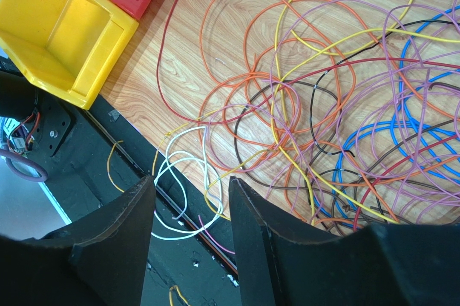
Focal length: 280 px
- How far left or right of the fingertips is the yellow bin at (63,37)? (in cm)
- 18.7 centimetres left
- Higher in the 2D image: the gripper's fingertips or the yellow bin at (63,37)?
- the yellow bin at (63,37)
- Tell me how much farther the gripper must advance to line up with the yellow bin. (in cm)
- approx. 30.0 centimetres
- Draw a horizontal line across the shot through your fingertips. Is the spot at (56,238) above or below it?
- below
